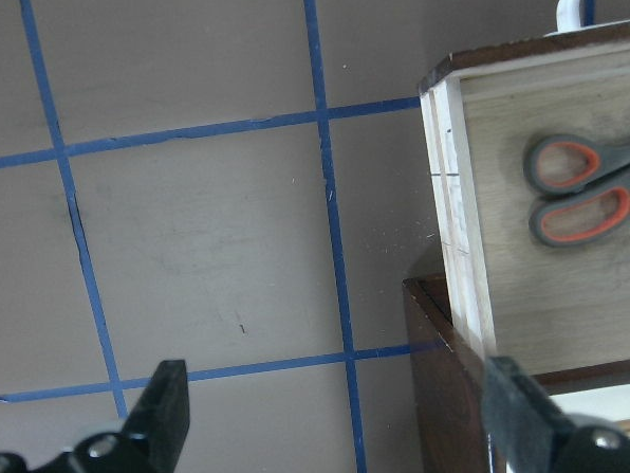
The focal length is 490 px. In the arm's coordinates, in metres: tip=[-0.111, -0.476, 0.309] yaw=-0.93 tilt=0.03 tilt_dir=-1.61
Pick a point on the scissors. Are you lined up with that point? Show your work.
Scissors: at (577, 169)
Where the gripper would land: (311, 210)
Offset right in the image ≈ 0.179 m
Offset up in the image ≈ 0.044 m
Image right, in the arm's axes = (cos(yaw), sin(yaw)) = (cos(-0.93), sin(-0.93)) = (0.598, -0.802)
Image up, in the arm's axes = (-sin(yaw), cos(yaw)) = (0.802, 0.598)
Move = offset right * image right + offset up * image up = 0.179 * (0.598, -0.802) + 0.044 * (0.802, 0.598) = (0.142, -0.117) m
New position = tip + move = (-0.111, -0.476) + (0.142, -0.117) = (0.031, -0.593) m
Length of the move = sqrt(0.142^2 + (-0.117)^2) = 0.184 m
Lined up (within 0.02 m)? 0.184 >= 0.02, so no
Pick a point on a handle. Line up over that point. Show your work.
Handle: at (574, 220)
Where the gripper would land: (311, 210)
Offset right in the image ≈ 0.178 m
Offset up in the image ≈ 0.009 m, ignoring height (the point only appears below the landing spot because of the viewpoint)
Image right, in the arm's axes = (cos(yaw), sin(yaw)) = (cos(-0.93), sin(-0.93)) = (0.598, -0.802)
Image up, in the arm's axes = (-sin(yaw), cos(yaw)) = (0.802, 0.598)
Move = offset right * image right + offset up * image up = 0.178 * (0.598, -0.802) + 0.009 * (0.802, 0.598) = (0.114, -0.137) m
New position = tip + move = (-0.111, -0.476) + (0.114, -0.137) = (0.003, -0.613) m
Length of the move = sqrt(0.114^2 + (-0.137)^2) = 0.178 m
Lined up already (within 0.02 m)? 0.178 >= 0.02, so no
